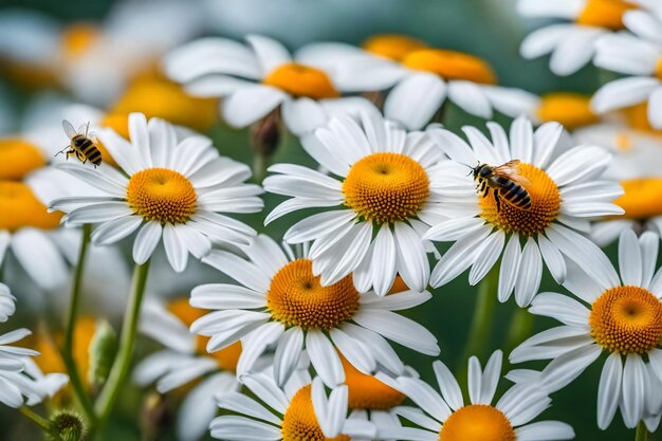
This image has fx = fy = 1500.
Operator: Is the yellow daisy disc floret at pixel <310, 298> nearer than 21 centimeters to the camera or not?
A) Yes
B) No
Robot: B
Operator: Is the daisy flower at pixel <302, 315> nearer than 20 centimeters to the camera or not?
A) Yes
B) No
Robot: B
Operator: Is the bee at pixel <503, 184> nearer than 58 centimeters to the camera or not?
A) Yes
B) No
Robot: A
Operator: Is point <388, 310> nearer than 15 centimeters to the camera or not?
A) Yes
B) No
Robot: B
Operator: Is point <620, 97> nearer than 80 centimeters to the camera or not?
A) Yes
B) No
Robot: A
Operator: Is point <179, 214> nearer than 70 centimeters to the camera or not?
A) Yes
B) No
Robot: A
